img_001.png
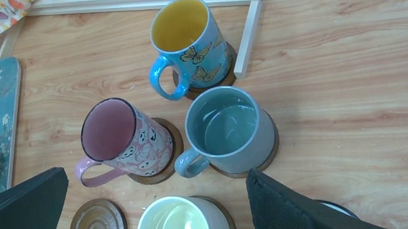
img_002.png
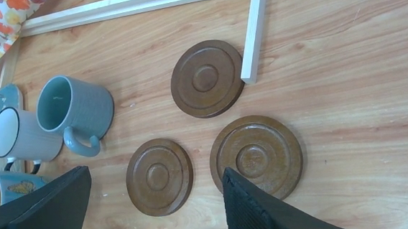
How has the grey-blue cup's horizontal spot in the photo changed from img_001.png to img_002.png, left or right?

left

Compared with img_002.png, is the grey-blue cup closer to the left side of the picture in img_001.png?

no

